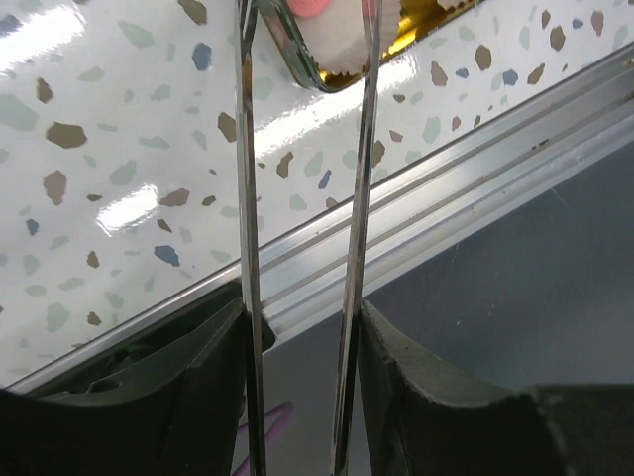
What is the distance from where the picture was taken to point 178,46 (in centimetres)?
23.4

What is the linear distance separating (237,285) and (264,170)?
93 mm

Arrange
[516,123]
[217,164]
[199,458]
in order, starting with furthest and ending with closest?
[516,123]
[217,164]
[199,458]

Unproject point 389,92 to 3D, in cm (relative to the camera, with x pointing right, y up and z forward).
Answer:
(4.9, 11.0, 28.6)

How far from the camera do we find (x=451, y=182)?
331 mm

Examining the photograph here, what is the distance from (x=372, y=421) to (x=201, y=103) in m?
0.22

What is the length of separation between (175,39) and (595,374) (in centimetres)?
61.7

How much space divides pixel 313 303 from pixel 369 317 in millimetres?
220

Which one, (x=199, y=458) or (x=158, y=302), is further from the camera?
(x=158, y=302)

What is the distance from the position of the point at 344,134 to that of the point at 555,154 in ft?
0.68

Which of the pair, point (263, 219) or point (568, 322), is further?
point (568, 322)

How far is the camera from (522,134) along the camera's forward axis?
0.33 metres

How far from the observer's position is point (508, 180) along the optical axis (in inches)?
13.70

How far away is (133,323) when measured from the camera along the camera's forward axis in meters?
0.29

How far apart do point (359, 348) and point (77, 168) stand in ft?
0.72

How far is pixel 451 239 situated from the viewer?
35.3cm

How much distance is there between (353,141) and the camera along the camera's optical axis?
292 mm

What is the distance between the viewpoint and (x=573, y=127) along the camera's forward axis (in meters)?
0.35

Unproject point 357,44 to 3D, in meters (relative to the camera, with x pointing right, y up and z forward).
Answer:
(0.021, 0.125, 0.243)

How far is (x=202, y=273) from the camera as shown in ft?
0.97

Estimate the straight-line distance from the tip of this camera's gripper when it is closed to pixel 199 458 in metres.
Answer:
0.07

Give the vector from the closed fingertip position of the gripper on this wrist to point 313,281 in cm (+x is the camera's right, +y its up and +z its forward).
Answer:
(0.0, -0.9, 17.9)

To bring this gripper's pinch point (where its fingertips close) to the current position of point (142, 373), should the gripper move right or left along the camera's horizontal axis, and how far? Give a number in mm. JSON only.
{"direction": "left", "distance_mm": 29}

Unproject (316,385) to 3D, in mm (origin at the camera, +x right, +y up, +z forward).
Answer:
(-7, -139, 373)

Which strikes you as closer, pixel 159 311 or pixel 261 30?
pixel 261 30

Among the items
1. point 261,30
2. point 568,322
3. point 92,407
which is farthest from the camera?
point 568,322

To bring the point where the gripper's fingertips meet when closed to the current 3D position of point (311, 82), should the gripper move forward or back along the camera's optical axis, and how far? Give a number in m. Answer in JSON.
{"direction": "forward", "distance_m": 0.091}
